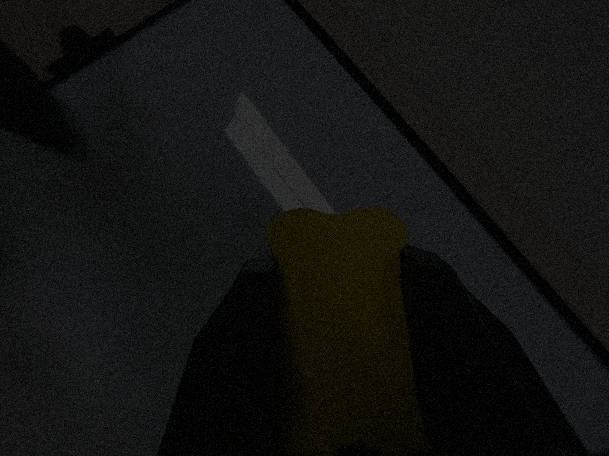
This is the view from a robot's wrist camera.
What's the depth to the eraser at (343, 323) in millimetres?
Roughly 87 millimeters.

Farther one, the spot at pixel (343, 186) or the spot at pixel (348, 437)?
Probably the spot at pixel (343, 186).

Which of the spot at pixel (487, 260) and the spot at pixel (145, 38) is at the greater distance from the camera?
I'd go with the spot at pixel (145, 38).

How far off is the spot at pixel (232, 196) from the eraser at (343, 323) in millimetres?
roughly 64 millimeters

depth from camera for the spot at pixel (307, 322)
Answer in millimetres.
Somewhere near 86 millimeters.

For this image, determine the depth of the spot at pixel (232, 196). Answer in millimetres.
Close to 130 millimeters.

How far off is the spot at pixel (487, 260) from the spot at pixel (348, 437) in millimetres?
I'd say 76 millimeters.

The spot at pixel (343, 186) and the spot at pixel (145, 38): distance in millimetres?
Estimated: 100 millimeters.

